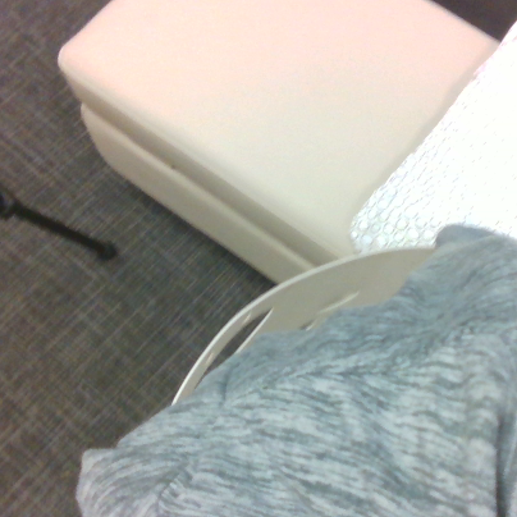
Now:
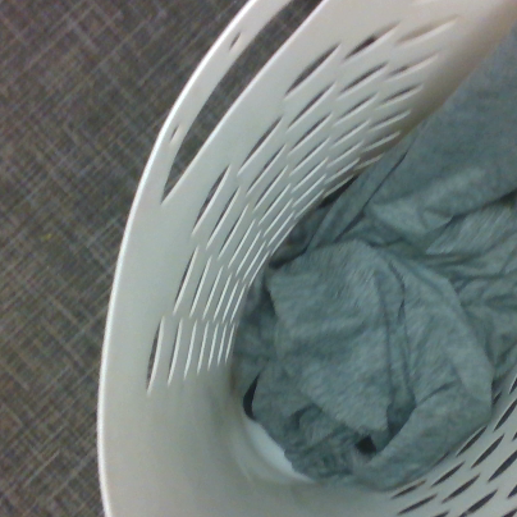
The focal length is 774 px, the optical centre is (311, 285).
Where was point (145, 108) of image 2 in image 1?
[162, 353]
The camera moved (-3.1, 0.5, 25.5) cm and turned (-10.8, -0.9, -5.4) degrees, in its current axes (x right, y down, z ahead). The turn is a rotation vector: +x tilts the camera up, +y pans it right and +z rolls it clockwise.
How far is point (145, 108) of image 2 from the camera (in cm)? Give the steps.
Same point in image 1: (162, 353)
Lens distortion: small
With the camera's turn undone = (162, 353) rotated by (10.8, 0.9, 5.4) degrees = (175, 193)
Disparity in y = 193 − 108 = 85 px
Pixels from centre = 193 − 285 = -92 px
Depth = (focal length × move down − pixels from centre × move ahead) ÷ disparity = (774 × 0.5 − (-92) × 25.5) ÷ 85 = (387 − (-2346)) ÷ 85 = 2733 ÷ 85 = 32.2 cm
